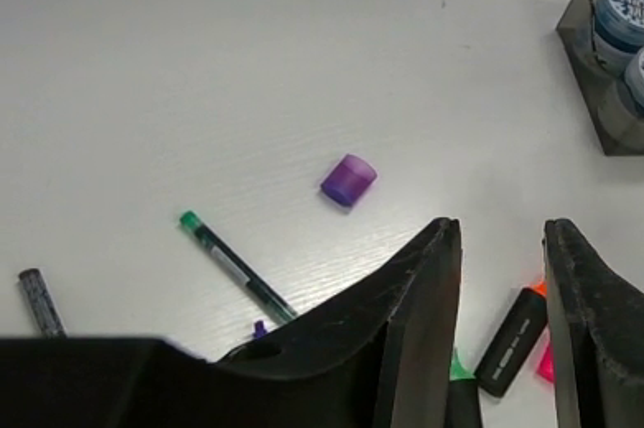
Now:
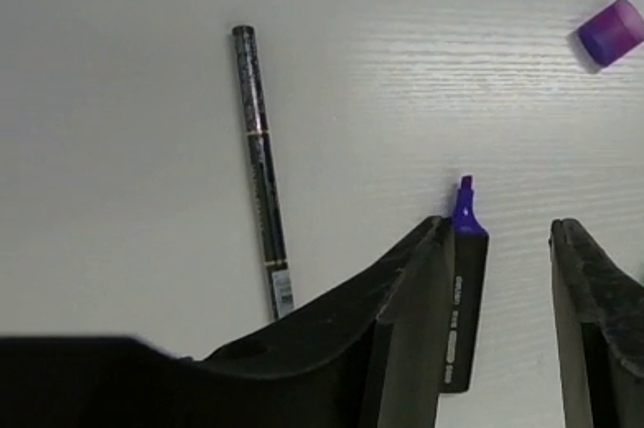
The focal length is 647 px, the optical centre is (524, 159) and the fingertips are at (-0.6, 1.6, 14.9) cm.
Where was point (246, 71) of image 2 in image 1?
[38, 303]
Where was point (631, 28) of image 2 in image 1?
[362, 174]
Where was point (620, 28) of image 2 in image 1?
[353, 177]
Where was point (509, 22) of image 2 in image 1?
[259, 198]
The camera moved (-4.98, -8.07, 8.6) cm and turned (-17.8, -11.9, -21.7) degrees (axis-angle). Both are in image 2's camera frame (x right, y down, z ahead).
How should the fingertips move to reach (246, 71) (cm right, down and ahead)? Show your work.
Same point in image 1: (38, 303)
Lens distortion: small
Without the rotation = (38, 303) rotated by (17.8, 11.9, 21.7) degrees = (233, -48)
Disparity in y = -48 - 71 = -119 px
Pixels from centre = -48 - 159 = -207 px
Depth = (focal length * move down - pixels from centre * move ahead) / disparity = (647 * (-8.07) - (-207) * 8.6) / (-119) = (-5221.29 - (-1780.2)) / (-119) = -3441.09 / (-119) = 28.9 cm
Right of the camera: about -12.6 cm
Down from the camera: about -4.0 cm
From the fingertips = (right, down, depth) - fingertips = (-12.6, -4.0, 28.9) - (-0.6, 1.6, 14.9) = (-12.0, -5.6, 14.0) cm
Between the fingers? no
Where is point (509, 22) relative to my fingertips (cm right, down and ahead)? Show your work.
Same point in image 1: (259, 198)
Lens distortion: small
Without the rotation = (259, 198) rotated by (17.8, 11.9, 21.7) degrees = (436, -75)
Disparity in y = -75 - 22 = -97 px
Pixels from centre = -75 - 159 = -234 px
Depth = (focal length * move down - pixels from centre * move ahead) / disparity = (647 * (-8.07) - (-234) * 8.6) / (-97) = (-5221.29 - (-2012.4)) / (-97) = -3208.89 / (-97) = 33.1 cm
Right of the camera = (x - centre x) * depth / focal length = (509 - 524) * 33.1 / 647 = -0.8 cm
Down from the camera = (y - centre y) * depth / focal length = (22 - 159) * 33.1 / 647 = -7.0 cm
From the fingertips = (right, down, depth) - fingertips = (-0.8, -7.0, 33.1) - (-0.6, 1.6, 14.9) = (-0.2, -8.6, 18.2) cm
Between the fingers? no
